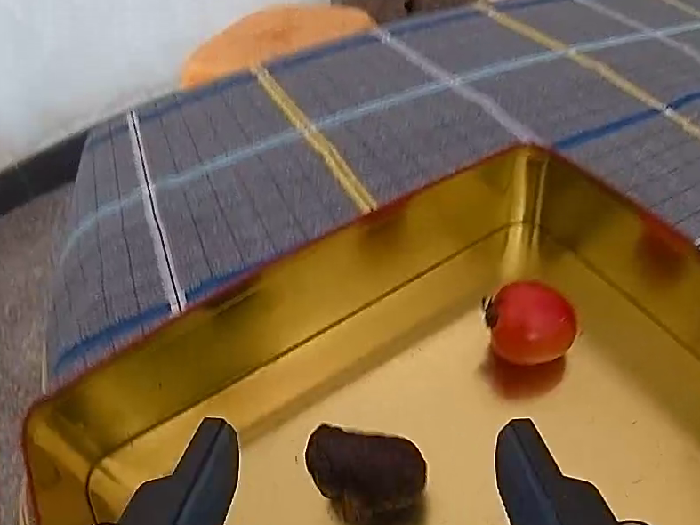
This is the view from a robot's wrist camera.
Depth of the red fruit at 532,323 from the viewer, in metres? 0.190 m.
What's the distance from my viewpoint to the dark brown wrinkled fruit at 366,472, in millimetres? 154 mm.
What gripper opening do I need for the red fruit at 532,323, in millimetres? 33 mm.
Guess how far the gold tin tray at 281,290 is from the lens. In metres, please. 0.200 m.
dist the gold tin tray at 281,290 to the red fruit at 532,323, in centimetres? 9.2 cm.
